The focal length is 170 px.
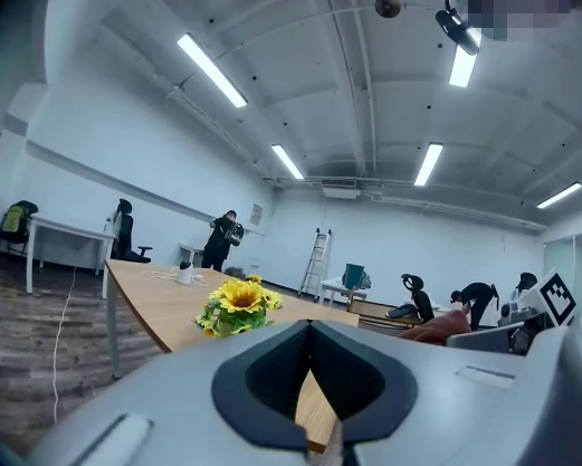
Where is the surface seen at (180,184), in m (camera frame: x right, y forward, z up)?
(-1.979, 2.726, 0.858)

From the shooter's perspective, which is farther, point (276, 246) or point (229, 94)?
point (276, 246)

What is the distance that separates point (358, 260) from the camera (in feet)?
12.58

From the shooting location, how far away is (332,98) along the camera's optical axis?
2.21 metres

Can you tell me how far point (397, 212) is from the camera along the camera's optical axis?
368.4 cm

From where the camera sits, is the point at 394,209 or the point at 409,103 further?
the point at 394,209

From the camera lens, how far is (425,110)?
1.86 meters

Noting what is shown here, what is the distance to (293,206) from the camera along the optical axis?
5.00 m

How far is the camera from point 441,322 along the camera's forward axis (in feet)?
0.51

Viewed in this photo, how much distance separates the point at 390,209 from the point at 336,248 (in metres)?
1.70

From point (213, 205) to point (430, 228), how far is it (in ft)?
16.28

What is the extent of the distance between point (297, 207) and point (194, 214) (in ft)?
9.11

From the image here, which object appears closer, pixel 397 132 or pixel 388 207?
pixel 397 132

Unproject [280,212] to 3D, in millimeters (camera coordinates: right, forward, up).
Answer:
(-310, 5120, 614)

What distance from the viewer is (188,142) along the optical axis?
8.718 feet

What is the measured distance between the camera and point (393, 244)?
11.666ft

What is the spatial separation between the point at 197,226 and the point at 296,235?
253.7 centimetres

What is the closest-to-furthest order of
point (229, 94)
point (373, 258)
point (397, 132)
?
point (229, 94) → point (397, 132) → point (373, 258)

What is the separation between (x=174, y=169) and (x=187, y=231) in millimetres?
1168

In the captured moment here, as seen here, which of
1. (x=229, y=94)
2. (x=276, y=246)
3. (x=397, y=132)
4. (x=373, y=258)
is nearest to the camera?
(x=229, y=94)

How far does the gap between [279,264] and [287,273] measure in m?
0.35

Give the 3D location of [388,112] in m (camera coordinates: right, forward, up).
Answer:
(1.573, 2.211, 2.058)

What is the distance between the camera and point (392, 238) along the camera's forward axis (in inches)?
141.59
